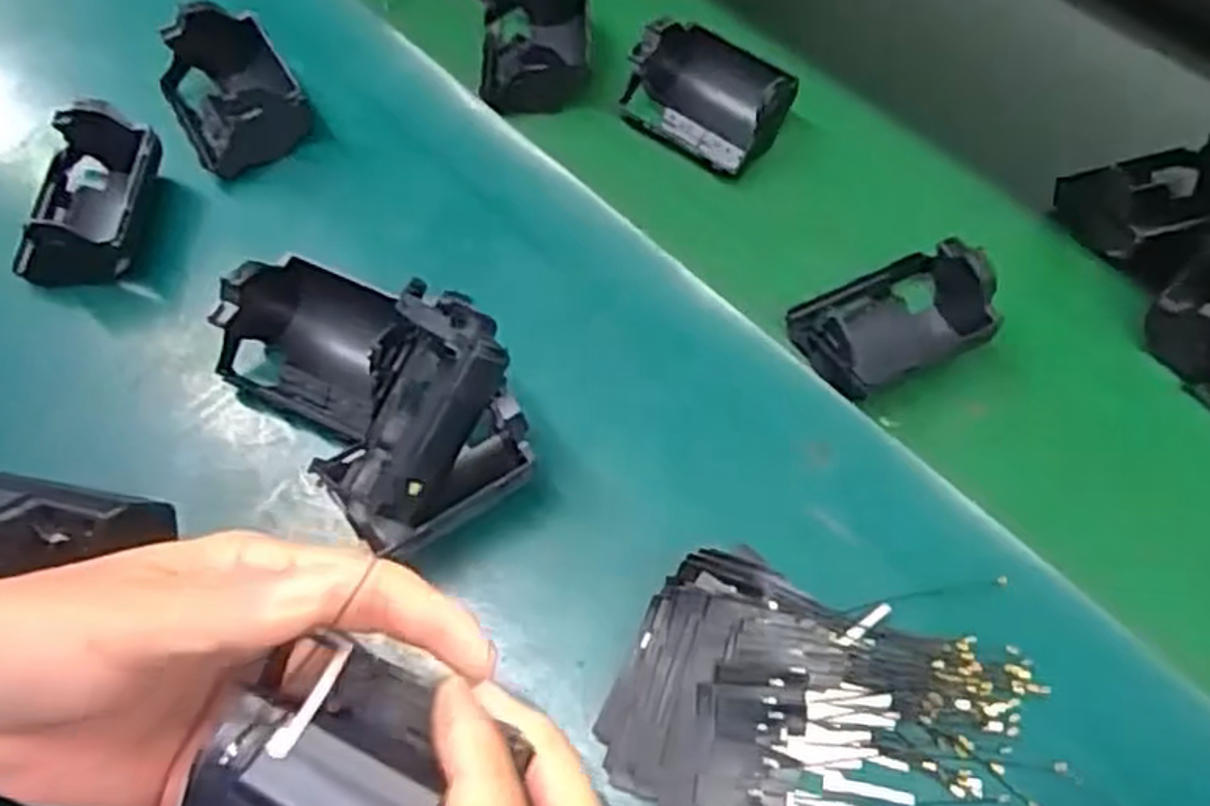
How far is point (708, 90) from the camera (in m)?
0.43
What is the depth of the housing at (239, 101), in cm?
43.1
